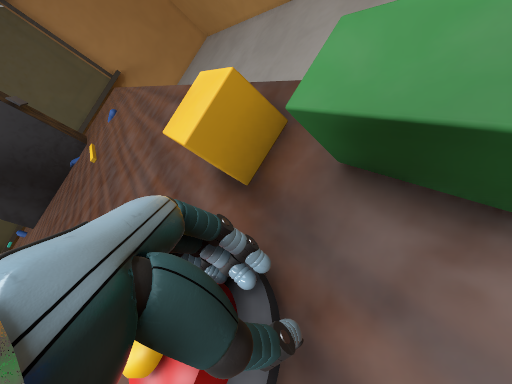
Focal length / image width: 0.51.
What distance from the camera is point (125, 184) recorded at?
53.9 centimetres

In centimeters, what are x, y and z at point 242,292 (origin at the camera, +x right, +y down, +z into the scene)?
(-0.9, 6.4, 17.0)

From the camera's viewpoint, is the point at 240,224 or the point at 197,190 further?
the point at 197,190

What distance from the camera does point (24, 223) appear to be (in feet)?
4.744

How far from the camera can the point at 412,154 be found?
109 mm

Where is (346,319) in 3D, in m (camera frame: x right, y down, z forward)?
(0.045, 0.063, 0.133)

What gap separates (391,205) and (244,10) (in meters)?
3.381

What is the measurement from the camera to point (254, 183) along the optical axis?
0.776 ft

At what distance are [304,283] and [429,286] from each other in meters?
0.064

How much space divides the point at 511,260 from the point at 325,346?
87mm

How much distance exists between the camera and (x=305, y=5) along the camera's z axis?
2129mm

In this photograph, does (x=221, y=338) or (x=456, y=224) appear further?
(x=456, y=224)

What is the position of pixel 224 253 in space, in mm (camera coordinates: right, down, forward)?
(-19, 37, 161)

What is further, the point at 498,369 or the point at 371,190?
the point at 371,190

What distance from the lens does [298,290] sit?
0.521ft

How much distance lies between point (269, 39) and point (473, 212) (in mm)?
2584

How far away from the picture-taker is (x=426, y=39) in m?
0.098

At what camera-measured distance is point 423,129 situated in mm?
89

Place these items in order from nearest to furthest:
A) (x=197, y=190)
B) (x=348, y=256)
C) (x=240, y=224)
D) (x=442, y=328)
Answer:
(x=442, y=328) → (x=348, y=256) → (x=240, y=224) → (x=197, y=190)

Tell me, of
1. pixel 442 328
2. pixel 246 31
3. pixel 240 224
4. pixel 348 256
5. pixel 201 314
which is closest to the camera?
pixel 201 314

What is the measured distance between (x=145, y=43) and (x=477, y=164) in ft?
14.317

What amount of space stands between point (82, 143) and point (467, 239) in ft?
5.674

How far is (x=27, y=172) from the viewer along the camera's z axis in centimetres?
138.5
